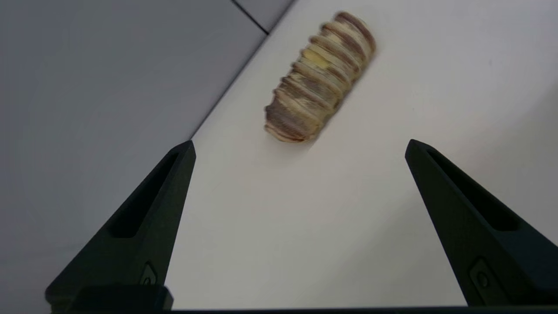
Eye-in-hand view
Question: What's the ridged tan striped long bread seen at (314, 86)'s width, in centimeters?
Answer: 6.3 cm

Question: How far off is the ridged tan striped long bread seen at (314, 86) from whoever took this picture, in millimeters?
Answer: 285 mm

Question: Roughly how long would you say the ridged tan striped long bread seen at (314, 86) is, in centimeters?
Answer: 14.5 cm

